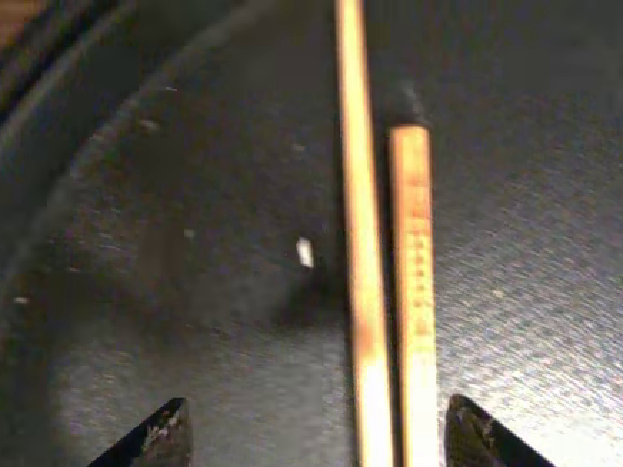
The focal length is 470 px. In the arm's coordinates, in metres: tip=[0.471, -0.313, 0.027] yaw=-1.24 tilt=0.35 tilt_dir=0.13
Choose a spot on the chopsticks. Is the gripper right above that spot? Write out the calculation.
Chopsticks: pixel (360, 287)
Where the gripper would land: (312, 375)
Gap right in the picture ≈ 0.011 m
Gap up in the picture ≈ 0.024 m
Picture right, in the arm's axes = (cos(yaw), sin(yaw)) = (cos(-1.24), sin(-1.24)) = (0.325, -0.946)
Picture up, in the arm's axes = (-sin(yaw), cos(yaw)) = (0.946, 0.325)
Move = gap right × picture right + gap up × picture up = 0.011 × (0.325, -0.946) + 0.024 × (0.946, 0.325) = (0.026, -0.003) m
Target = tip + move = (0.471, -0.313) + (0.026, -0.003) = (0.497, -0.316) m
Distance to move = √(0.026² + (-0.003)²) = 0.026 m
Lined up (within 0.02 m)? 0.026 ≥ 0.02, so no
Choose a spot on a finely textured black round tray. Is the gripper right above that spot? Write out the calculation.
Finely textured black round tray: pixel (607, 257)
Where the gripper would land: (312, 375)
Gap right in the picture ≈ 0.078 m
Gap up in the picture ≈ 0.031 m
Picture right, in the arm's axes = (cos(yaw), sin(yaw)) = (cos(-1.24), sin(-1.24)) = (0.325, -0.946)
Picture up, in the arm's axes = (-sin(yaw), cos(yaw)) = (0.946, 0.325)
Move = gap right × picture right + gap up × picture up = 0.078 × (0.325, -0.946) + 0.031 × (0.946, 0.325) = (0.055, -0.064) m
Target = tip + move = (0.471, -0.313) + (0.055, -0.064) = (0.526, -0.377) m
Distance to move = √(0.055² + (-0.064)²) = 0.084 m
Lined up (within 0.02 m)? 0.084 ≥ 0.02, so no
